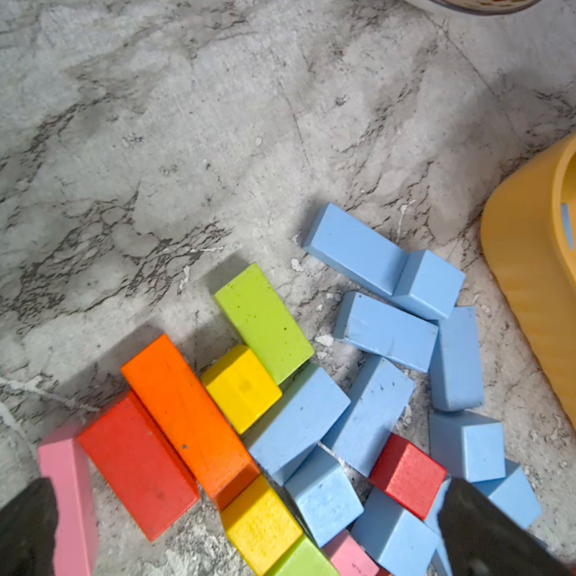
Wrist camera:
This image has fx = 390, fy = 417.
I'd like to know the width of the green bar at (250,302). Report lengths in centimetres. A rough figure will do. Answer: approx. 3 centimetres
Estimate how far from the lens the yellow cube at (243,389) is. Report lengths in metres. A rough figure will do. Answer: approx. 0.19 metres
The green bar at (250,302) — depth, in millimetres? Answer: approx. 212 millimetres
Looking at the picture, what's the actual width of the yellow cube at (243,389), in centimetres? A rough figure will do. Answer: approx. 3 centimetres
